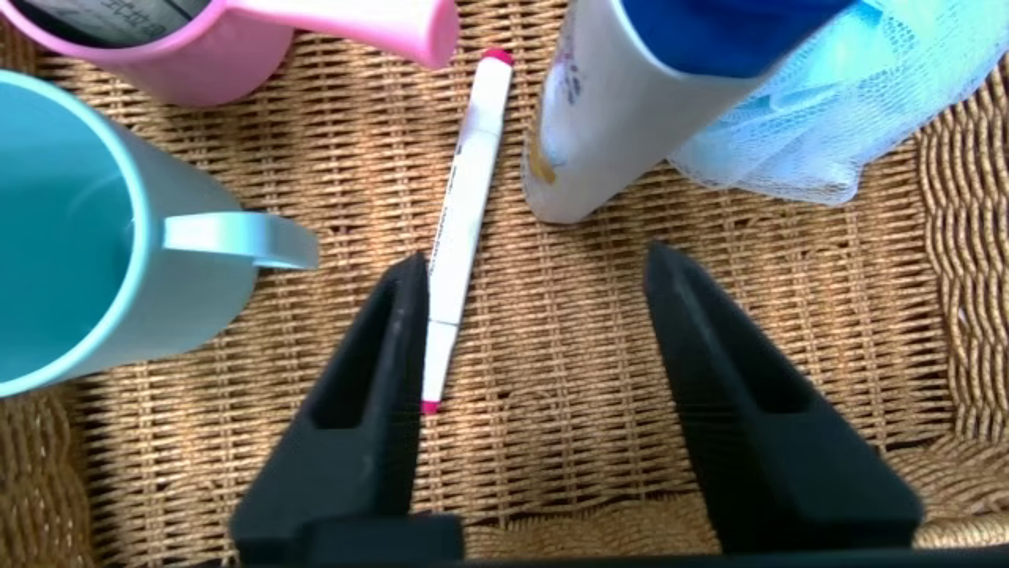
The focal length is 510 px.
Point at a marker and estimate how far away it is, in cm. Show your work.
Location: (459, 221)
Edges: (438, 225), (480, 235)
Size in the image = sqrt((480 - 438)^2 + (235 - 225)^2) = 43 px
Physical size: about 1.8 cm
Distance = focal length * physical size / size in the image = 510 * 1.8 / 43 = 21.3 cm
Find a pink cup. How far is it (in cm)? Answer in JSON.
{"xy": [221, 38], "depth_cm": 17.5}
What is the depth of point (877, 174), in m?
0.238
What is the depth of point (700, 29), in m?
0.072
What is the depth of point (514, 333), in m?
0.223
